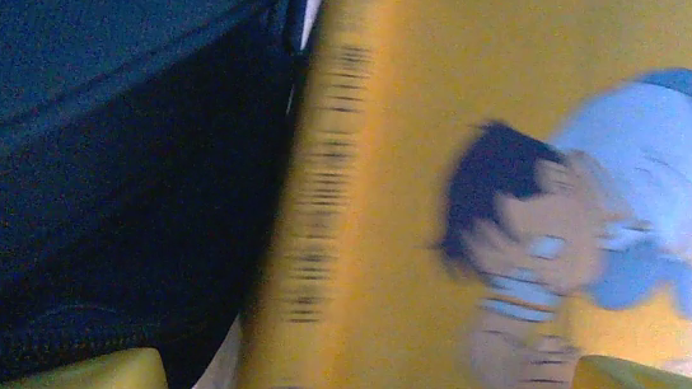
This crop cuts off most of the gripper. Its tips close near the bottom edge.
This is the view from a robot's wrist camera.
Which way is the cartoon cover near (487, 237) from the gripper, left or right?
right
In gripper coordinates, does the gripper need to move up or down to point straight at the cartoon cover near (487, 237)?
up
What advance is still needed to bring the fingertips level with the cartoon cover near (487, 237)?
0.019 meters
